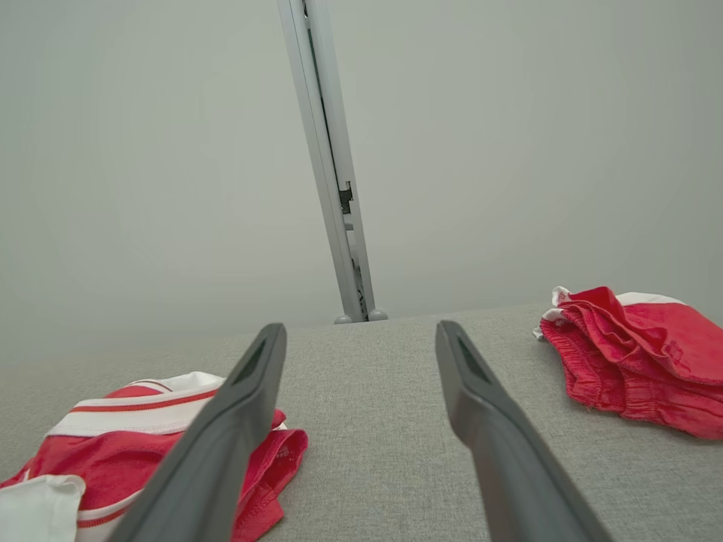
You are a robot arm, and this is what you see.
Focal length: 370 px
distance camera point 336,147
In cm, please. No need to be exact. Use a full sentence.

The estimated depth of point 336,147 from the camera is 64 cm.

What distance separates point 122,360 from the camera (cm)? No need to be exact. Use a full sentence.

The camera is separated from point 122,360 by 46 cm.

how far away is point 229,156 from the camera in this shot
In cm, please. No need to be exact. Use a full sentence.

From the viewpoint of this photo, point 229,156 is 65 cm away.

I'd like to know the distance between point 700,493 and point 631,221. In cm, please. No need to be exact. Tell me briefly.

Straight-line distance, point 700,493 to point 631,221: 57 cm.

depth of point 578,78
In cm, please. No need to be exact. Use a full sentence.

Point 578,78 appears at a camera distance of 57 cm.

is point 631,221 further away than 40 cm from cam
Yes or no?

yes

